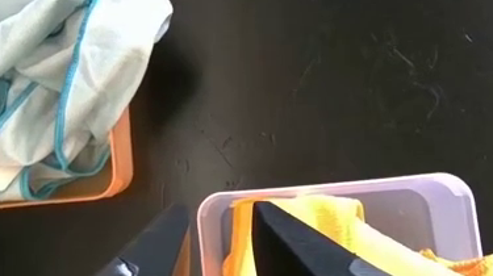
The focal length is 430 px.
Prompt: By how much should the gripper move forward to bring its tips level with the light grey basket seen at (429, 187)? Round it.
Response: 18 centimeters

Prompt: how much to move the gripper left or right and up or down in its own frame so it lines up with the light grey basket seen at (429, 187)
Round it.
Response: 16 centimeters to the right, then 7 centimeters down

